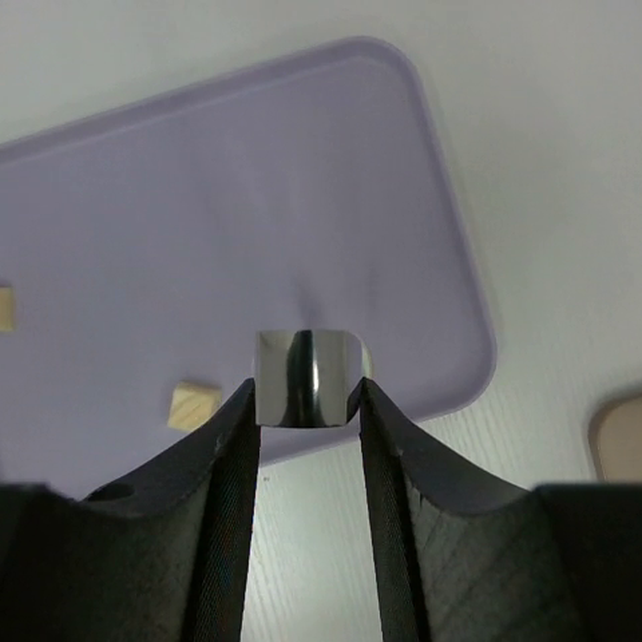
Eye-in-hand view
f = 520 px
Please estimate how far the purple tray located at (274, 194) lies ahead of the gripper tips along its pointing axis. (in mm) 177
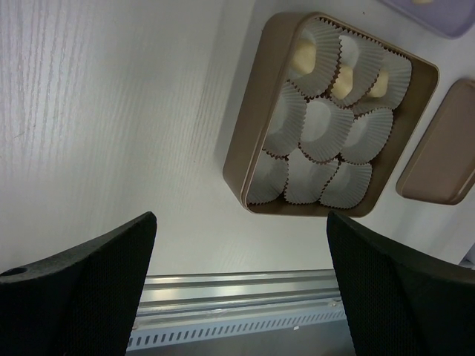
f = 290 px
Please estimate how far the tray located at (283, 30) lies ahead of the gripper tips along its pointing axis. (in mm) 165
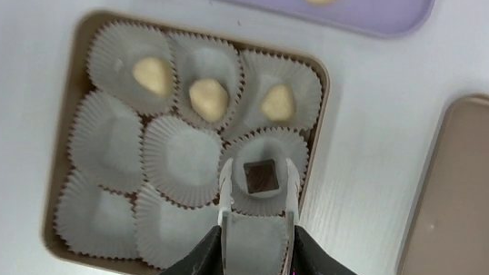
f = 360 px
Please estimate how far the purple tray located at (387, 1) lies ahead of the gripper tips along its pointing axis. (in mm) 225
